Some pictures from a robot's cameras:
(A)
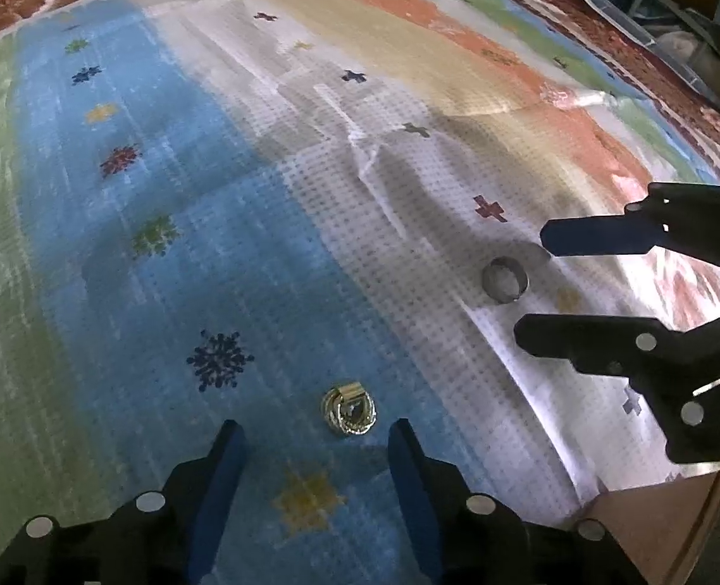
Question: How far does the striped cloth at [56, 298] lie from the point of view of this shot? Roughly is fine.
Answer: 0.12 m

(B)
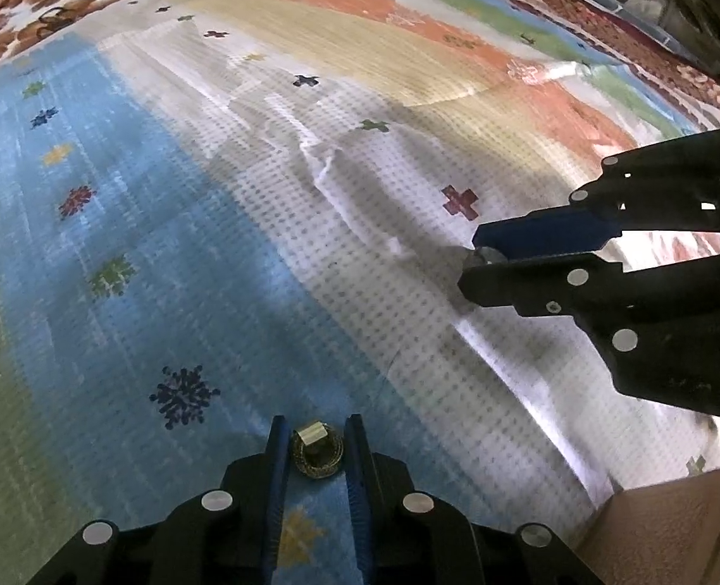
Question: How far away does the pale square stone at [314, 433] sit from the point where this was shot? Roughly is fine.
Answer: 0.11 m

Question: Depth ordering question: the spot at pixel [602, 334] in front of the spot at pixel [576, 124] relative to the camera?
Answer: Yep

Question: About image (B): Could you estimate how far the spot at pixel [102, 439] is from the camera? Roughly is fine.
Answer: 0.10 m

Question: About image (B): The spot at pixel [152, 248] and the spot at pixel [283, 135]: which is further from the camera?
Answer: The spot at pixel [283, 135]

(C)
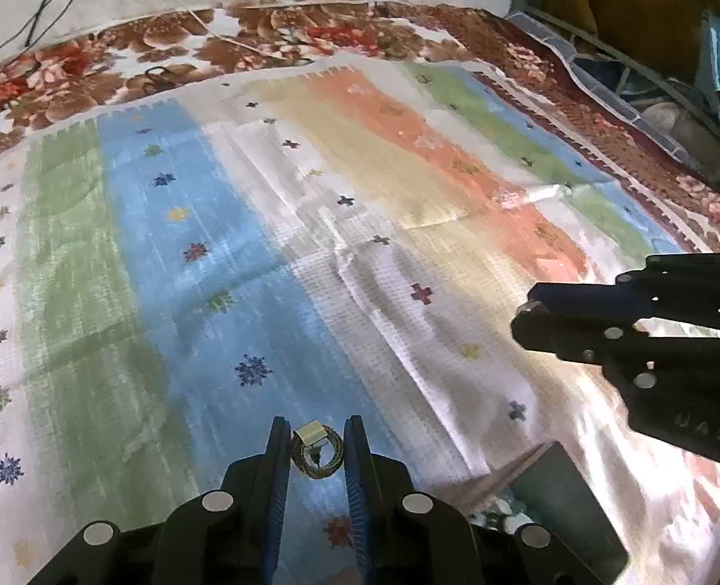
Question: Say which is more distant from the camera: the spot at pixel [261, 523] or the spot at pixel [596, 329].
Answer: The spot at pixel [596, 329]

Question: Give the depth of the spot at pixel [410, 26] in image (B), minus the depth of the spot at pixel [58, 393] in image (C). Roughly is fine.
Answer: 0.10 m

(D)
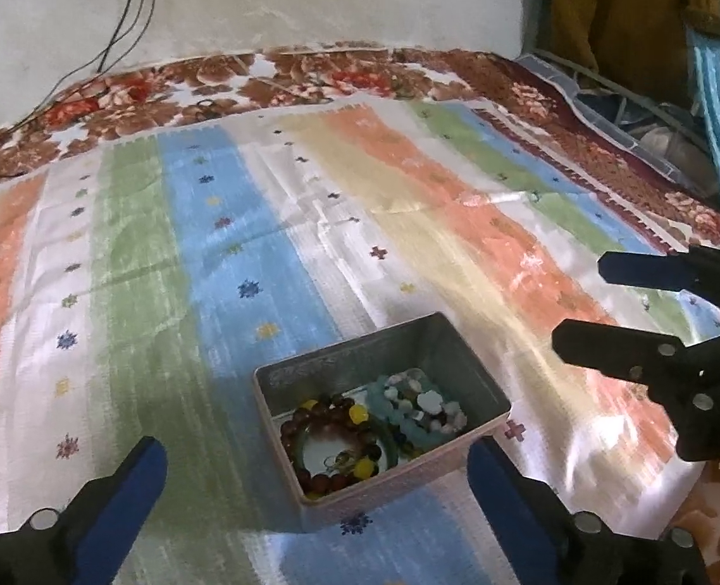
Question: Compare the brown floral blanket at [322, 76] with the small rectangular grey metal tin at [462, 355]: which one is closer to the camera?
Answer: The small rectangular grey metal tin

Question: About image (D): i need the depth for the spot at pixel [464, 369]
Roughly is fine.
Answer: 0.26 m

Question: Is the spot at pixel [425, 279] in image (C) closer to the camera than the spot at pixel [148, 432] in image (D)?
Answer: Nope

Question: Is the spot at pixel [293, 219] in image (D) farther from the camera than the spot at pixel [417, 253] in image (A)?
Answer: Yep

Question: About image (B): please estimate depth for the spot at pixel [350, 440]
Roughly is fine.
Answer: 0.10 m

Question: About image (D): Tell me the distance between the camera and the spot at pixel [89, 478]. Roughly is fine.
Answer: 0.20 m

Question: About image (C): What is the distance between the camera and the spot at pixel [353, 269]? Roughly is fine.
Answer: 0.30 m

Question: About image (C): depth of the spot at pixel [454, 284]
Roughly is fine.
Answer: 0.31 m

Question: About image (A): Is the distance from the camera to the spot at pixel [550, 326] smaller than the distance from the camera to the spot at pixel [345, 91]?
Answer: Yep

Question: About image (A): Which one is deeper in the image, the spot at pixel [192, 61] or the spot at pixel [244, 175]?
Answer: The spot at pixel [192, 61]

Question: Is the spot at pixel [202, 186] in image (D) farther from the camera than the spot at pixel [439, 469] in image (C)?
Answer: Yep

